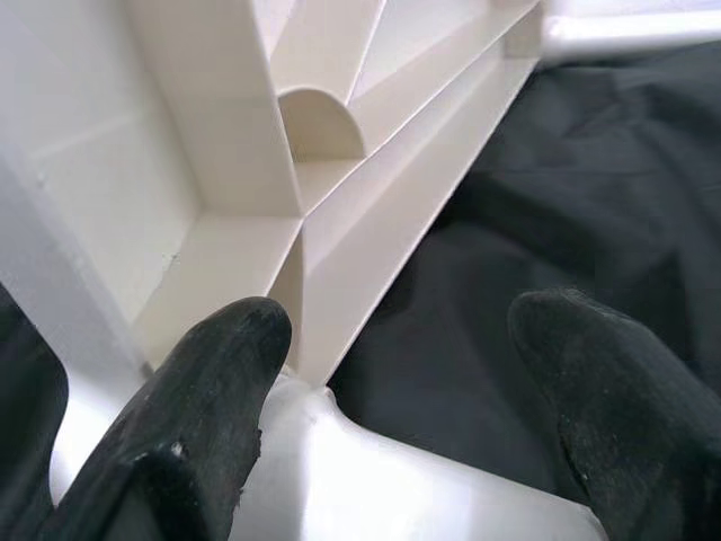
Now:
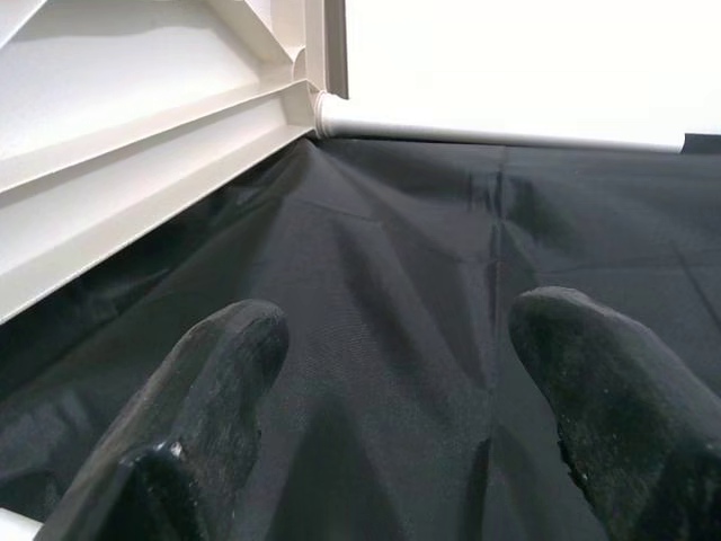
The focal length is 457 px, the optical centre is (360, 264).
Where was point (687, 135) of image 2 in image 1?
out of view
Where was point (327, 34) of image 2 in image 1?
out of view
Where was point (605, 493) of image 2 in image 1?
on the gripper
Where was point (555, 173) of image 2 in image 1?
[705, 78]
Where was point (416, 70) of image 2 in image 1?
out of view
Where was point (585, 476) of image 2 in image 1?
on the gripper
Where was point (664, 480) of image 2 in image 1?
on the gripper
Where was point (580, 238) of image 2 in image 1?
out of view
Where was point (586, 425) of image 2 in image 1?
on the gripper
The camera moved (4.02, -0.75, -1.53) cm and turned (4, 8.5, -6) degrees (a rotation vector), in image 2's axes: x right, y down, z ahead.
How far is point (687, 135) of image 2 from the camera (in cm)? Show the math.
Match in image 1: out of view, so can't triangulate
Depth by eye ~ 42.4 cm
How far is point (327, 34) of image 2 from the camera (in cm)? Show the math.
Match in image 1: out of view, so can't triangulate
Depth by eye ~ 52.9 cm
